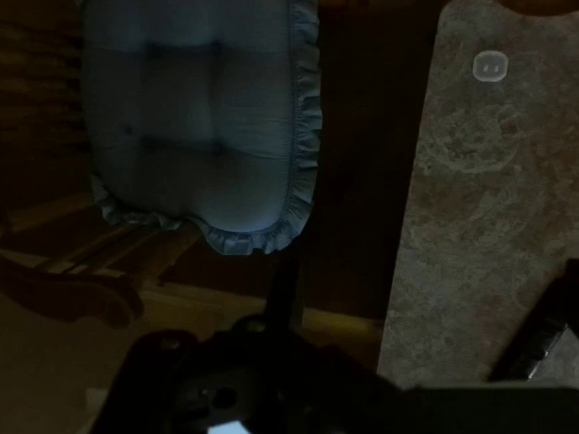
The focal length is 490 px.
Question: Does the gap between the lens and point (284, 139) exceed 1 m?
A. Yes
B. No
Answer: B.

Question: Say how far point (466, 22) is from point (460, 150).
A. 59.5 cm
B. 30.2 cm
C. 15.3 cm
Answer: C.

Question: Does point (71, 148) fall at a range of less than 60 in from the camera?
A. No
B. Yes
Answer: B.

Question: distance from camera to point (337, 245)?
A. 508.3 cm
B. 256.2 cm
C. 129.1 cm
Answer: C.

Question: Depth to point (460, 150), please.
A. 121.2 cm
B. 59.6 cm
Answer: B.

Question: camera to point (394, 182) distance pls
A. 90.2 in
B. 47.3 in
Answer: B.

